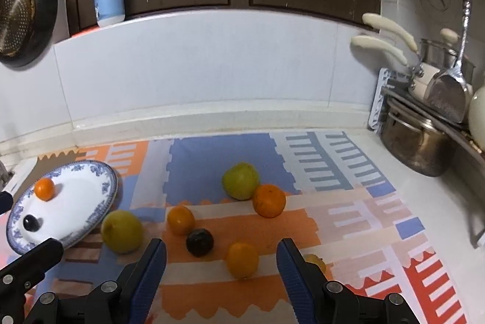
Q1. width check, the orange near (268, 197) vs 0.02m: is it wider
A1. yes

Q2. need distance the yellow-green fruit near (122, 229) to the orange near (268, 197)
Give it in m. Number only.
A2. 0.164

Q3. How far away from the viewer does the orange near (268, 197) sit, in m? Number only.
A3. 0.259

Q4. camera to the yellow-green fruit near (122, 229) distance pls
Give it in m. Number only.
A4. 0.212

